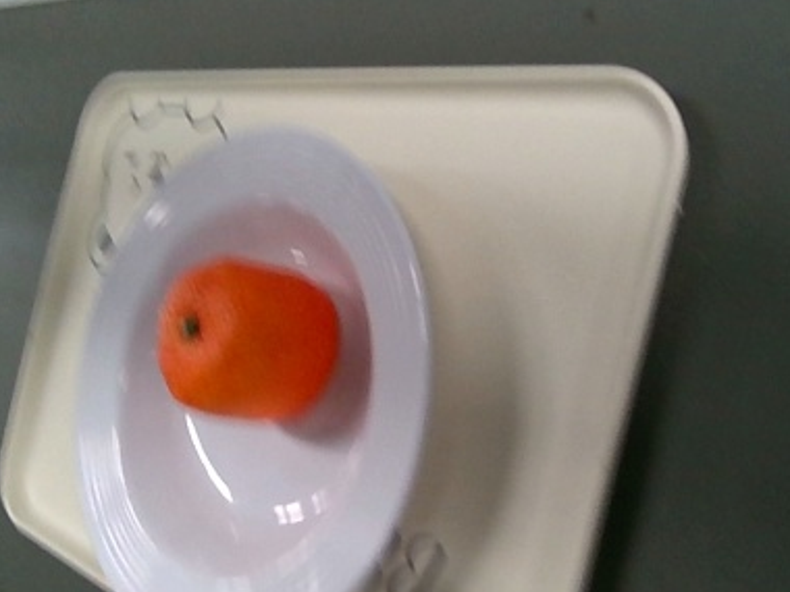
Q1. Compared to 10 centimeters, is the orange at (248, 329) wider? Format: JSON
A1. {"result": false}

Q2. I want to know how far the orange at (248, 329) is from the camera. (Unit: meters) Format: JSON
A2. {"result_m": 0.308}

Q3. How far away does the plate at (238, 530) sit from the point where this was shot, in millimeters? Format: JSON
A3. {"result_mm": 369}

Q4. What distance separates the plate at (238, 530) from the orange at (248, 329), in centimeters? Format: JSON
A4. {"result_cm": 11.1}

